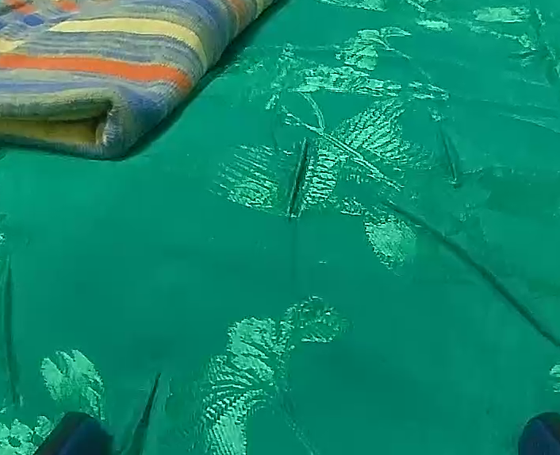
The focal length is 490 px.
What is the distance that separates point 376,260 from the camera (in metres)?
0.12

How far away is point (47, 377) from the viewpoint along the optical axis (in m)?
0.11

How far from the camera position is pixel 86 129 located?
0.17m

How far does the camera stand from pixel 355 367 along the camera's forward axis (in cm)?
10.4

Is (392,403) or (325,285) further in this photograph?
(325,285)

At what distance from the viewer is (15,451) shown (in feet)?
0.31

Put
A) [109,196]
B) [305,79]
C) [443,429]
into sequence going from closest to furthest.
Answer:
[443,429] → [109,196] → [305,79]

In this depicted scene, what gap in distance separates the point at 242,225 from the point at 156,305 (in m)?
0.03

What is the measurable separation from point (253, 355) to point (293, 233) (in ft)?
0.12

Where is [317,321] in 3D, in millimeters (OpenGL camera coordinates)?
(9, -22, -113)

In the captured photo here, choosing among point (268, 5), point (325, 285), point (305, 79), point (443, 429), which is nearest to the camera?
point (443, 429)

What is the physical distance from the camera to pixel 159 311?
4.67 inches

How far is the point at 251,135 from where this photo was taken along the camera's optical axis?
0.17 metres

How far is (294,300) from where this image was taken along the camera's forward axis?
0.12 m

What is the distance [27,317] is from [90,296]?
0.065 feet

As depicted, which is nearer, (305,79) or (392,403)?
(392,403)

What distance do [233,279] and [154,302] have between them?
0.070 feet

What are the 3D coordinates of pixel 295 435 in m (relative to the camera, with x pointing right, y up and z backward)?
(0.003, -0.043, -0.095)

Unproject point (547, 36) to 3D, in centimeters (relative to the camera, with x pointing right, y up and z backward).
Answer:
(14.6, 11.1, -22.8)

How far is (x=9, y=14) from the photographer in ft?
0.83

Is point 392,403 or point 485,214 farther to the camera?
point 485,214

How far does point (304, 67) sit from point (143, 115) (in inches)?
2.91

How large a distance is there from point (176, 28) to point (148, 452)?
170 mm
